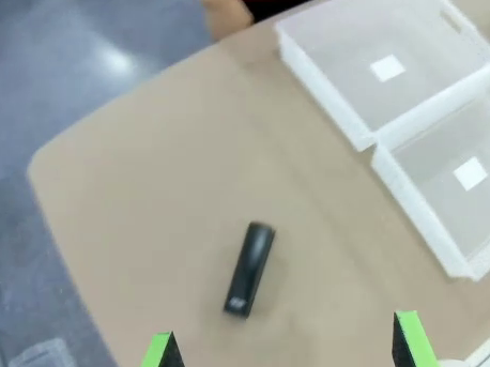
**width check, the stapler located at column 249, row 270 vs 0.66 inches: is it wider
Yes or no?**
Yes.

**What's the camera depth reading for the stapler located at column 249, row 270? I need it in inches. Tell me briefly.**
Roughly 17.6 inches from the viewpoint.

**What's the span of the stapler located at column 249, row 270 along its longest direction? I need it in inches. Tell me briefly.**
Probably 4.4 inches.

